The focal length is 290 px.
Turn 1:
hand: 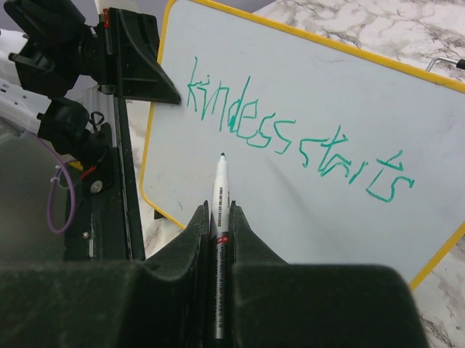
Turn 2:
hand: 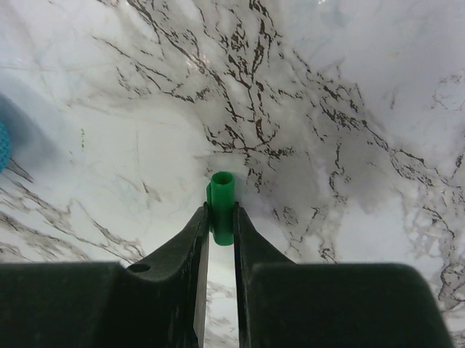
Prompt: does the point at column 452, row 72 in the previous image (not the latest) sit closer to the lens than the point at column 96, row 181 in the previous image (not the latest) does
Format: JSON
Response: {"result": true}

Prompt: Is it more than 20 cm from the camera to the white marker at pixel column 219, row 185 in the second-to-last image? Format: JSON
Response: {"result": false}

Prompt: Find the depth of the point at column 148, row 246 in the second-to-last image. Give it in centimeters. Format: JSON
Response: {"result_cm": 47.2}

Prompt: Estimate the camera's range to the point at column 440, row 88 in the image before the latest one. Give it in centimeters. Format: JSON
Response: {"result_cm": 20.5}

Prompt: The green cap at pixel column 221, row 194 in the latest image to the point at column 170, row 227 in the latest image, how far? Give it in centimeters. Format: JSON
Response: {"result_cm": 5.1}

